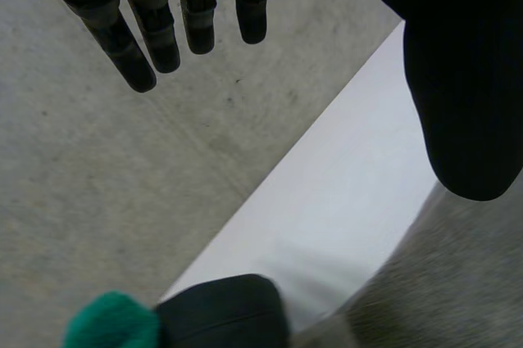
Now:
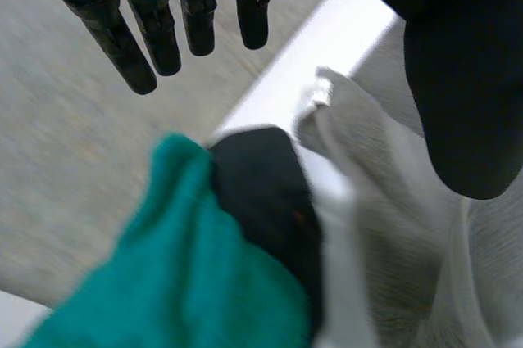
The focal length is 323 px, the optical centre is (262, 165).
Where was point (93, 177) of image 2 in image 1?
[32, 318]
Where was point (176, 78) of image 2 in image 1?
[153, 198]
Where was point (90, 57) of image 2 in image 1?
[57, 176]
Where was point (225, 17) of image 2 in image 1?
[212, 137]
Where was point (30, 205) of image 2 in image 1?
out of view
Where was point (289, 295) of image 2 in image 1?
out of view
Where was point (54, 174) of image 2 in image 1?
out of view
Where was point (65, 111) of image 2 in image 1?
[14, 236]
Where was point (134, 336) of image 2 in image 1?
out of view
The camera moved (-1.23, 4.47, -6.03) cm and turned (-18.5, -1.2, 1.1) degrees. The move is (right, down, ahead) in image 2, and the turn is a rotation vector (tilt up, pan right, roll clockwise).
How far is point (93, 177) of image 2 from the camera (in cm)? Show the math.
In image 1: (32, 318)
Lens distortion: small
Corrected for the turn = (32, 318) rotated by (18.5, 1.2, -1.1) degrees = (64, 206)
Parallax in x = 64 − 93 = -29 px
Pixels from centre = 64 − 262 = -198 px
Depth = (focal length × move right − pixels from centre × move ahead) / parallax = (323 × (-1.23) − (-198) × (-6.03)) / (-29) = (-397.29 − 1193.94) / (-29) = -1591.23 / (-29) = 54.9 cm
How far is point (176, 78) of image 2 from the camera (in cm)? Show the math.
In image 1: (153, 198)
Lens distortion: small
Corrected for the turn = (153, 198) rotated by (18.5, 1.2, -1.1) degrees = (158, 95)
Parallax in x = 158 − 176 = -18 px
Pixels from centre = 158 − 262 = -104 px
Depth = (focal length × move right − pixels from centre × move ahead) / parallax = (323 × (-1.23) − (-104) × (-6.03)) / (-18) = (-397.29 − 627.12) / (-18) = -1024.41 / (-18) = 56.9 cm
